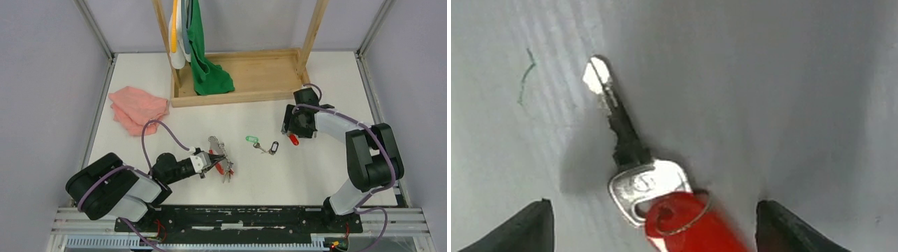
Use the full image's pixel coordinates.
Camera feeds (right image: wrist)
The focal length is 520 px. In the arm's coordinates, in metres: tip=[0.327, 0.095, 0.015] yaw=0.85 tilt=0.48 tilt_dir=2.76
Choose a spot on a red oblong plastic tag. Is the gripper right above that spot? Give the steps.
Red oblong plastic tag: pixel (681, 217)
Going straight down, the gripper lands at: (656, 204)
Error right in the picture ≈ 0.008 m
Error up in the picture ≈ -0.004 m
Picture right, in the arm's axes = (cos(yaw), sin(yaw)) = (cos(0.85), sin(0.85)) = (0.660, 0.751)
Picture up, in the arm's axes = (-sin(yaw), cos(yaw)) = (-0.751, 0.660)
Move = error right * picture right + error up * picture up = 0.008 * (0.660, 0.751) + (-0.004) * (-0.751, 0.660) = (0.008, 0.003) m
Target = tip + move = (0.327, 0.095) + (0.008, 0.003) = (0.335, 0.098) m
Distance to move = sqrt(0.008^2 + 0.003^2) = 0.009 m
Lined up (within 0.02 m)? 0.009 < 0.02, so yes
